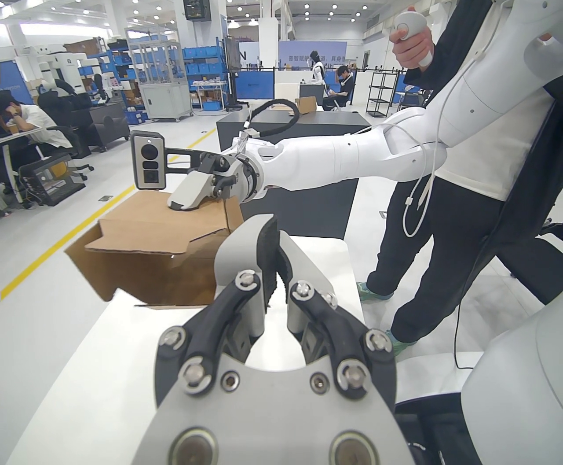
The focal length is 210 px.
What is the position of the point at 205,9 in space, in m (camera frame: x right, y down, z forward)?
(-1.654, -5.358, 4.576)

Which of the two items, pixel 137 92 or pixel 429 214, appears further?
pixel 137 92

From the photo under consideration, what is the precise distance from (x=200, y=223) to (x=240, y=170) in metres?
0.12

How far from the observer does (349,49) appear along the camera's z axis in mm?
5566

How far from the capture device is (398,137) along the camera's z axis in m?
0.35

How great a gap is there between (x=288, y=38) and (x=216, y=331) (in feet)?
26.02

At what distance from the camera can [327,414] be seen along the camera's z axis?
0.05m

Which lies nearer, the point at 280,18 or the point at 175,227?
the point at 175,227

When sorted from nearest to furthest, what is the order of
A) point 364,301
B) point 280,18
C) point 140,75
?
point 364,301 < point 140,75 < point 280,18

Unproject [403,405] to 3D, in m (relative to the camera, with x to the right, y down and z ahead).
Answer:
(0.400, 0.529, 0.617)

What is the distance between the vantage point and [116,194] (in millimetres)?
2286

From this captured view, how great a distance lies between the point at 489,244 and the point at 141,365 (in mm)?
887

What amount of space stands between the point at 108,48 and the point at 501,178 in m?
7.48

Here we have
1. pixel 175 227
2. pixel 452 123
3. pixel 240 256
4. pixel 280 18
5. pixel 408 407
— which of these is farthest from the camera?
pixel 280 18

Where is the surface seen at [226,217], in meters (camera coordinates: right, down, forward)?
(-0.039, -0.014, 0.168)

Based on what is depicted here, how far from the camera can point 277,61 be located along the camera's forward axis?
226.08 inches

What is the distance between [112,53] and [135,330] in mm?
7134

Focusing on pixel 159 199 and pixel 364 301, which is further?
pixel 364 301

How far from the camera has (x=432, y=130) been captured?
332 millimetres

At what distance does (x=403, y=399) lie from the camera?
2.013 ft

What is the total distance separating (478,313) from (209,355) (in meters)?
1.69

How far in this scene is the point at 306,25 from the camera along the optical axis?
18.351ft

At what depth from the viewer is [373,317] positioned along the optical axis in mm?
1176
